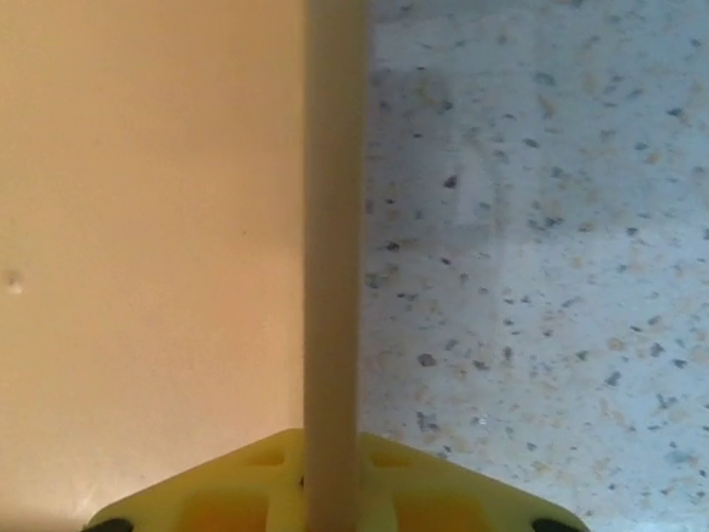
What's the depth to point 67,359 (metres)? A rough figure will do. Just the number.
0.13

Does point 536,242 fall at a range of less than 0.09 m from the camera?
No

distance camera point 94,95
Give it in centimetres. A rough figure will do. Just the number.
11

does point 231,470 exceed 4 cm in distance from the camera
Yes

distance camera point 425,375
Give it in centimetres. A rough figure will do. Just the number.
13

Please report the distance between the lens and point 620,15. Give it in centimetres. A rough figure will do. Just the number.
11

